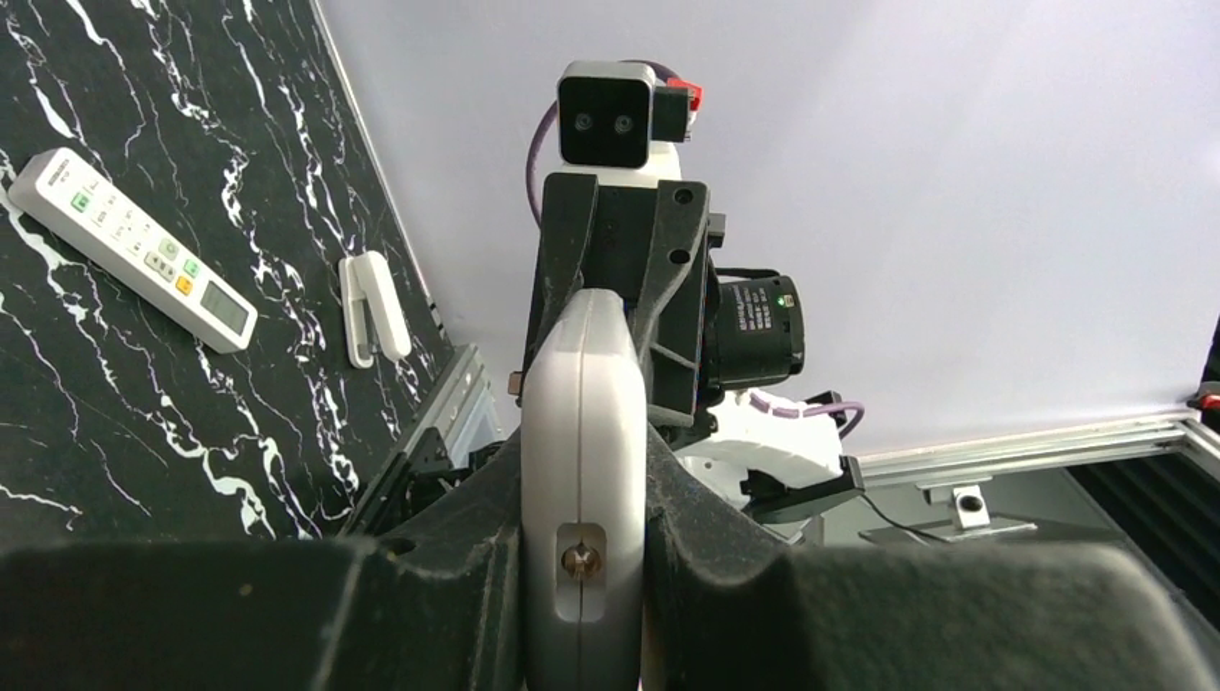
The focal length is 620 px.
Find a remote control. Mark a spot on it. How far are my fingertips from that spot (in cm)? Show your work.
Where the fingertips would meet: pixel (588, 425), depth ~ 14.9 cm
Remote control: pixel (61, 190), depth ~ 31.5 cm
Forward = object depth - fingertip depth = 31.5 - 14.9 = 16.6 cm
Right of the fingertips ~ -27.3 cm
Down from the fingertips ~ -10.0 cm
Distance = sqrt(forward**2 + right**2 + down**2) = sqrt(16.6**2 + (-27.3)**2 + (-10.0)**2) = 33.5 cm
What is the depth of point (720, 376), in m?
0.34
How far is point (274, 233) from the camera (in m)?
0.50
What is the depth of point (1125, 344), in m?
0.79
